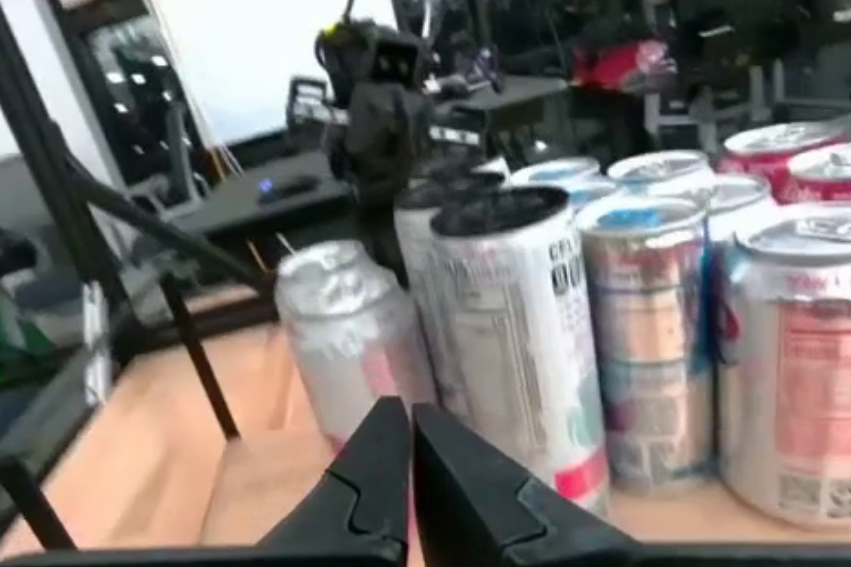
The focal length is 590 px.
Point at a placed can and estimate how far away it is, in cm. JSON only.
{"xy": [505, 230], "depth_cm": 20.8}
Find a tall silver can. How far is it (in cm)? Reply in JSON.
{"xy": [347, 310], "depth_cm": 27.1}
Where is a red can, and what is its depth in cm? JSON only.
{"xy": [760, 148], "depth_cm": 32.1}
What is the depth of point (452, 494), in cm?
7.5
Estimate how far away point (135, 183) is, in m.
3.418
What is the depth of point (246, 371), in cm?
64.5
